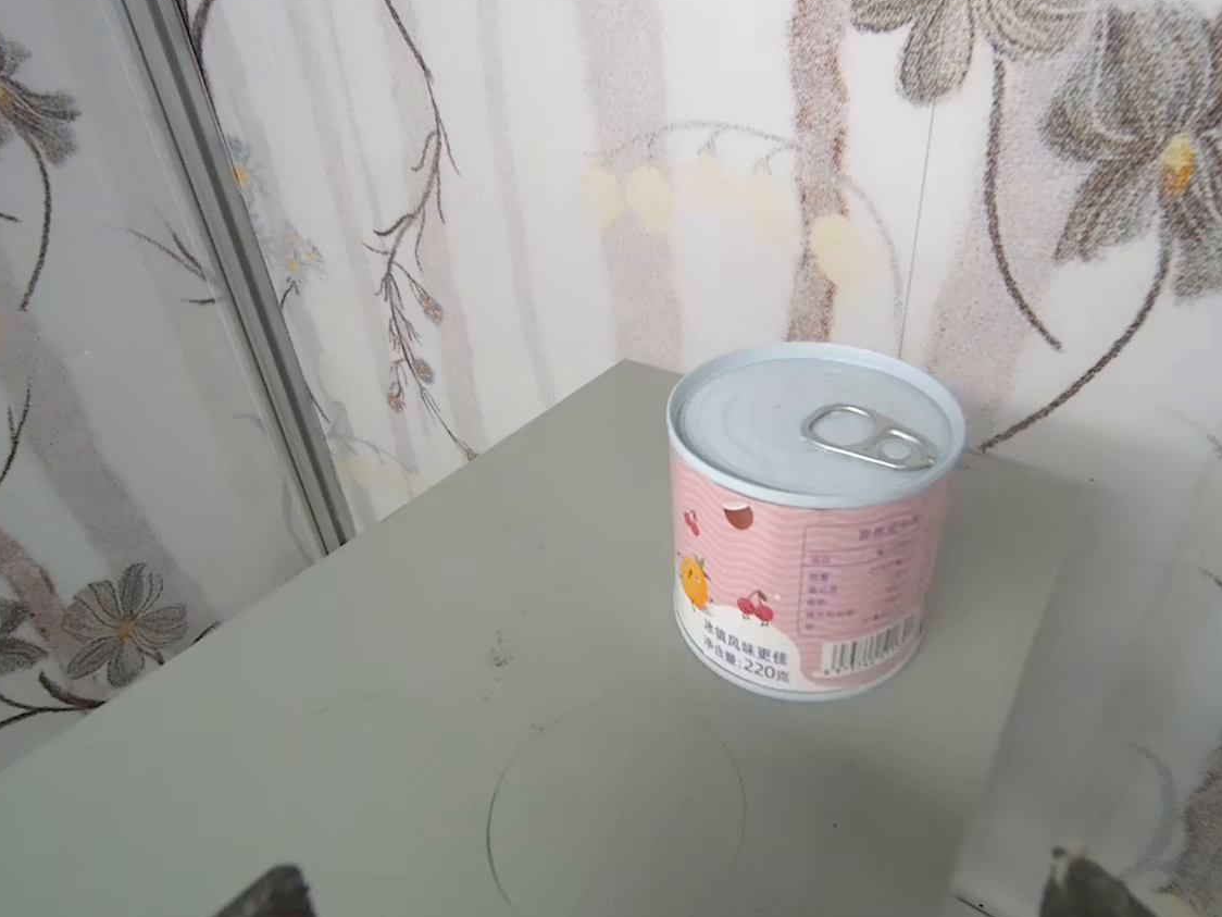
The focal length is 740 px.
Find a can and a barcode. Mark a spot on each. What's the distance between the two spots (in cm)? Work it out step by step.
Can: at (820, 435), depth ≈ 18.5 cm
Barcode: at (849, 657), depth ≈ 18.9 cm
Offset in the image plane ≈ 5.3 cm
Depth offset = 18.9 - 18.5 = 0.4 cm
Straight-line distance = √(offset in the image plane² + depth offset²) = √(5.3² + 0.4²) = 5.3 cm
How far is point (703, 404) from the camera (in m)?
0.200
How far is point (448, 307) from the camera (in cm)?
57.1
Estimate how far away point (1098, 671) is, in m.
0.397
